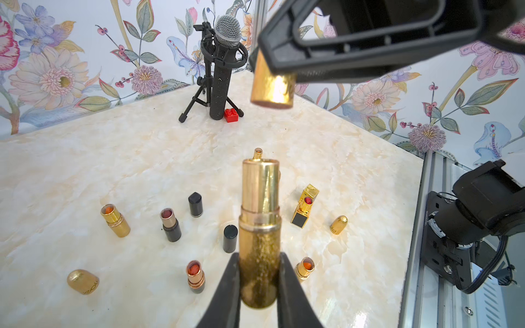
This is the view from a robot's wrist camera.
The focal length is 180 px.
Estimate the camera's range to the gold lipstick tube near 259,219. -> 3.2 in.
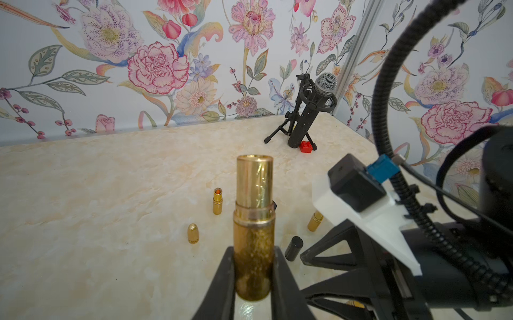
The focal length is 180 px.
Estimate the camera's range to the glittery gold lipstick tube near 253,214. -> 3.2 in.
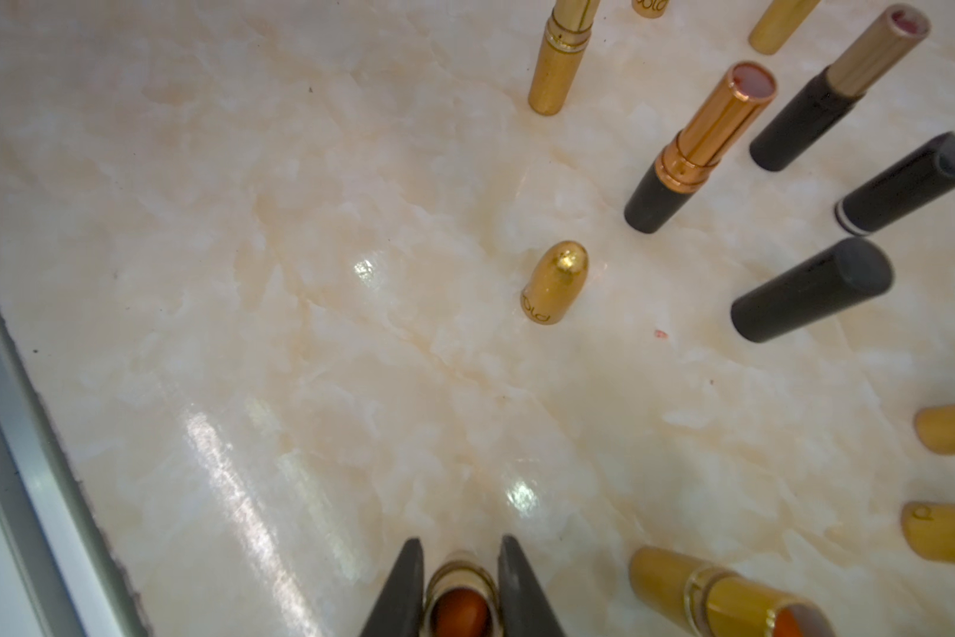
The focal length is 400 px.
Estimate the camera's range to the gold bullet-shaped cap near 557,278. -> 5.3 in.
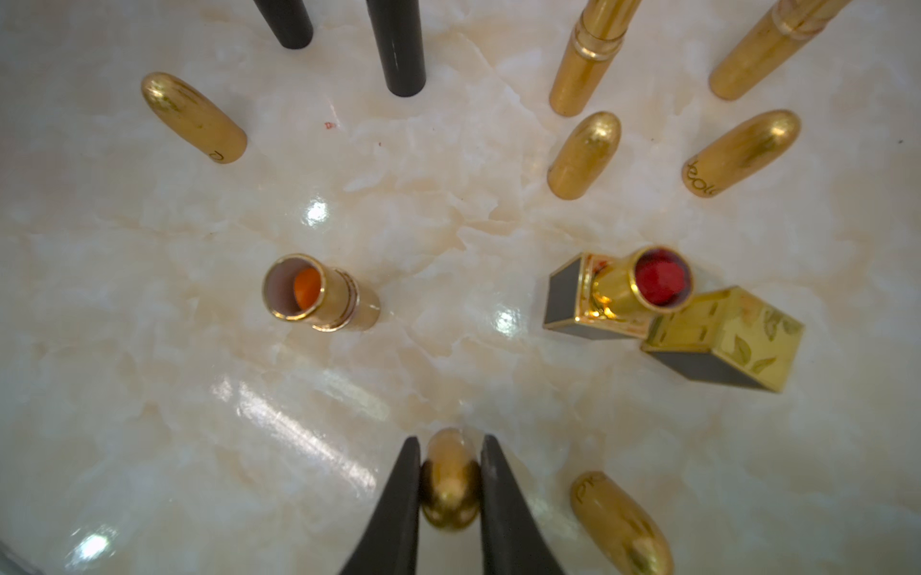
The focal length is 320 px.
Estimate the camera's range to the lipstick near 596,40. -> 4.7 in.
